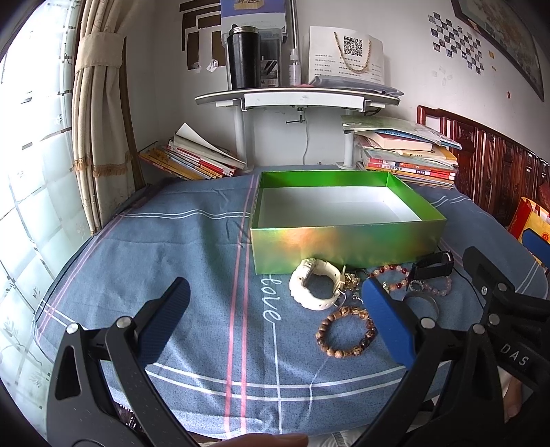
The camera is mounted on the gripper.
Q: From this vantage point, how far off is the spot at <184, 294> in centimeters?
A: 9.7 centimetres
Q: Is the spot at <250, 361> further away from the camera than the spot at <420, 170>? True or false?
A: false
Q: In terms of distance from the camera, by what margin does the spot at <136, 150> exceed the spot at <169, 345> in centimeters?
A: 33.2 centimetres
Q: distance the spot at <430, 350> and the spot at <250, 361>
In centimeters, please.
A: 17.0 centimetres
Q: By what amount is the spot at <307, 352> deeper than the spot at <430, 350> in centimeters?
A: 12.9 centimetres
